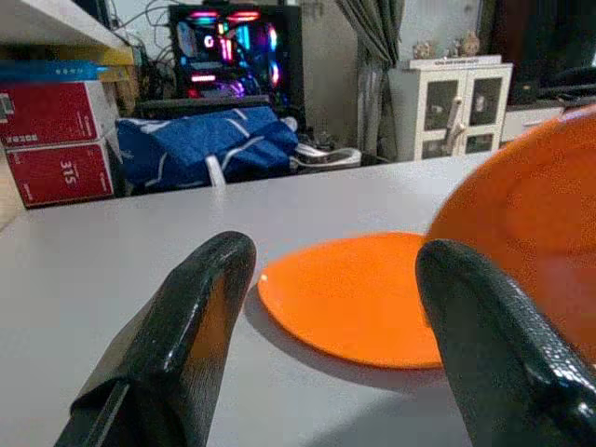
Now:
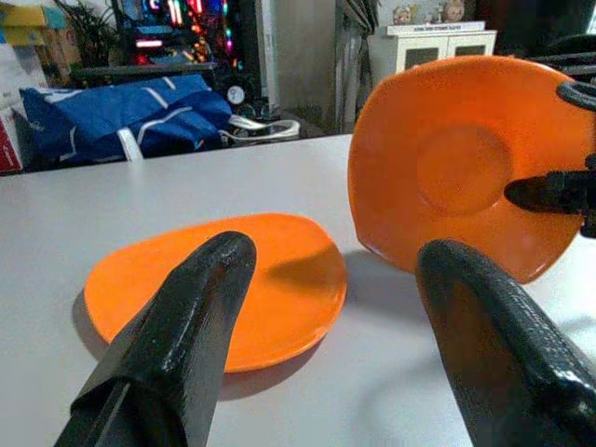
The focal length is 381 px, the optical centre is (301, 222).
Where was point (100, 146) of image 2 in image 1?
[185, 172]
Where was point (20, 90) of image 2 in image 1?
[116, 122]
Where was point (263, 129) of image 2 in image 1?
[327, 157]
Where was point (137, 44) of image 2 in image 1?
[192, 78]
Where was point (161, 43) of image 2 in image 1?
[214, 77]
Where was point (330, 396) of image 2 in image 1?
hidden
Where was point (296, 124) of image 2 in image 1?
[357, 152]
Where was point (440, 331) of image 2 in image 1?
on the gripper
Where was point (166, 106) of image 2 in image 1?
[247, 136]
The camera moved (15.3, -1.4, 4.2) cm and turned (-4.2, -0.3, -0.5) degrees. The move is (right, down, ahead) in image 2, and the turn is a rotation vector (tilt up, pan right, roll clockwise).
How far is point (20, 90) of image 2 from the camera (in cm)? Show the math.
Match in image 1: (116, 122)
Lens distortion: small
Without the rotation = (116, 122) rotated by (4.2, 0.3, 0.5) degrees = (115, 90)
Shift in x = 115 − 20 = 95 px
Pixels from centre = 115 − 301 = -186 px
Depth = (focal length × move right − pixels from centre × move ahead) / shift = (381 × 15.3 − (-186) × 4.2) / 95 = (5829.3 − (-781.2)) / 95 = 6610.5 / 95 = 69.6 cm
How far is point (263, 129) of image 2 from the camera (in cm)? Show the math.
Match in image 1: (327, 157)
Lens distortion: small
Without the rotation = (327, 157) rotated by (4.2, 0.3, 0.5) degrees = (330, 128)
Shift in x = 330 − 263 = 67 px
Pixels from centre = 330 − 301 = 29 px
Depth = (focal length × move right − pixels from centre × move ahead) / shift = (381 × 15.3 − 29 × 4.2) / 67 = (5829.3 − 121.8) / 67 = 5707.5 / 67 = 85.2 cm
